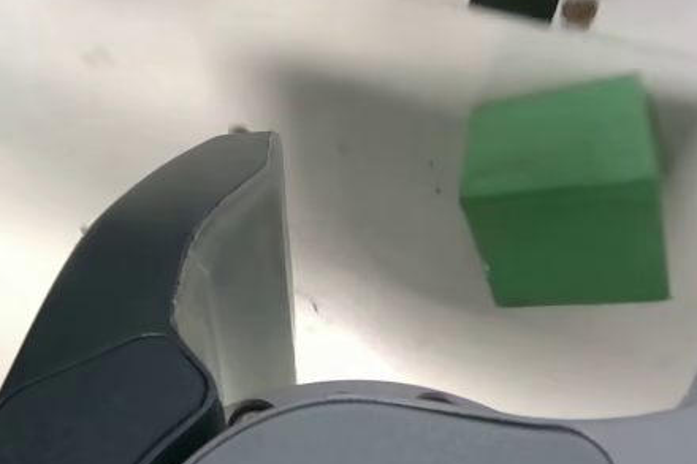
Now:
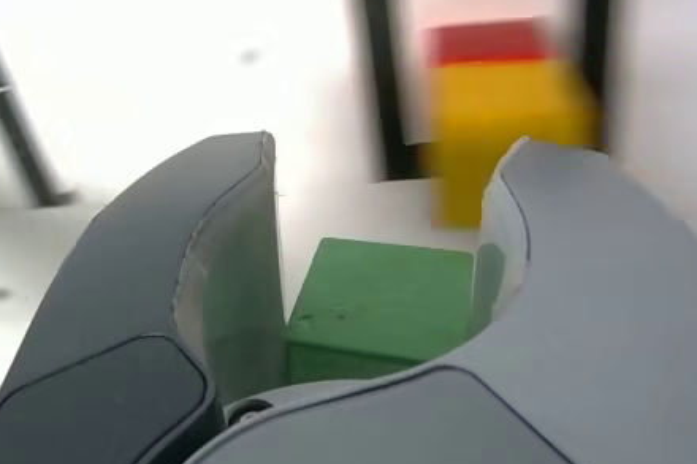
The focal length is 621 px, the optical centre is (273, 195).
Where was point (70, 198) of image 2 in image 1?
[581, 13]
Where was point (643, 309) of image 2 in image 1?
out of view
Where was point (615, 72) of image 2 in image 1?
out of view
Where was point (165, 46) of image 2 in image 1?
out of view
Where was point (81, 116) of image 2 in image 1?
out of view
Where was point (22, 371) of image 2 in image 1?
on the gripper
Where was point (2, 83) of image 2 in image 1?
out of view
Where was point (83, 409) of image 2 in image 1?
on the gripper
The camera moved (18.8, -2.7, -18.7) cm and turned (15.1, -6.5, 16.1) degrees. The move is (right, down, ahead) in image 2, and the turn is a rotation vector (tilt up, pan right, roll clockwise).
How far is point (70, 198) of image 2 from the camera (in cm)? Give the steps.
Same point in image 1: (581, 13)
Lens distortion: small
Corrected for the turn = (581, 13) rotated by (-15.1, 6.5, -16.1) degrees = (610, 87)
Parallax in x = 610 − 70 = 540 px
Pixels from centre = 610 − 273 = 337 px
Depth = (focal length × move right − pixels from centre × move ahead) / parallax = (621 × 18.8 − 337 × (-18.7)) / 540 = (11674.8 − (-6301.9)) / 540 = 17976.7 / 540 = 33.3 cm
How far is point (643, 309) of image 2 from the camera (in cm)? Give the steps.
Same point in image 1: out of view, so can't triangulate
Depth ≈ 6.7 cm
